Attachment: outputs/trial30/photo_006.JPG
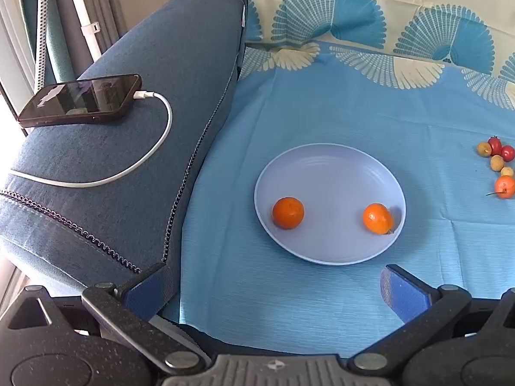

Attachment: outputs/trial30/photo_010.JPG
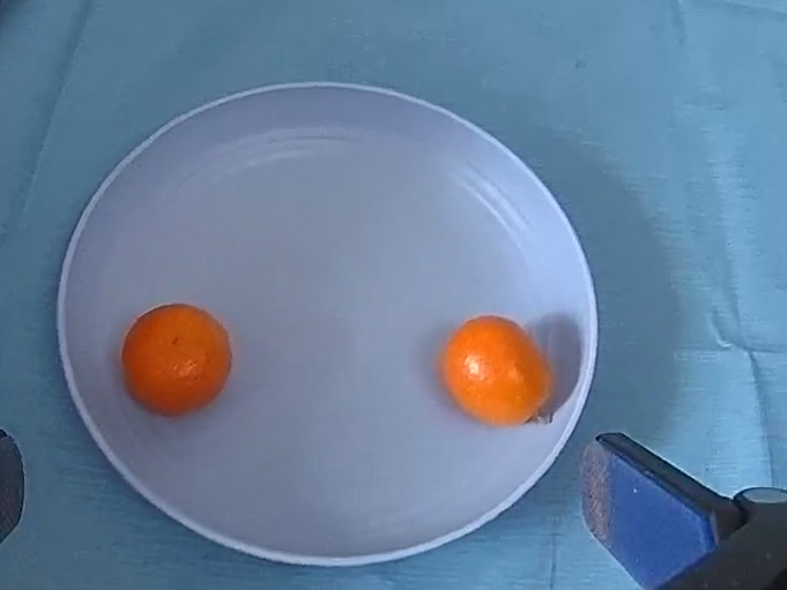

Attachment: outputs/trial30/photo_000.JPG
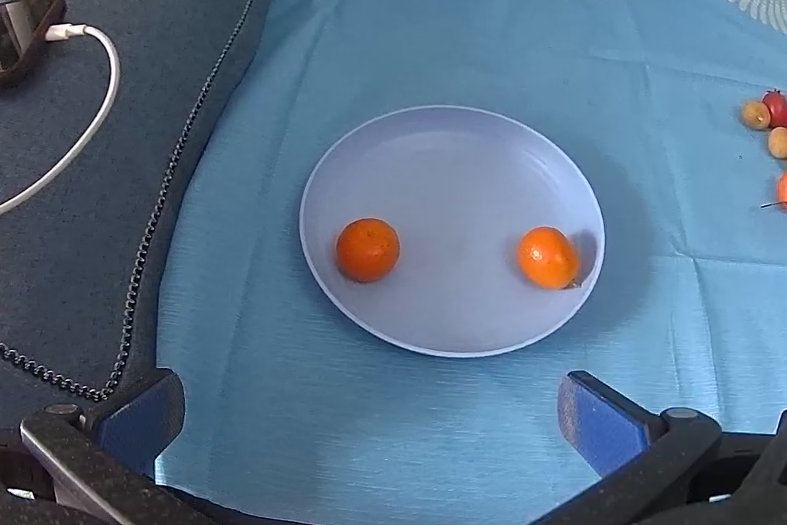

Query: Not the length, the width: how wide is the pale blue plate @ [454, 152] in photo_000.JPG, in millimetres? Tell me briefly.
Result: For the pale blue plate @ [454, 152] in photo_000.JPG, the width is 200 millimeters.
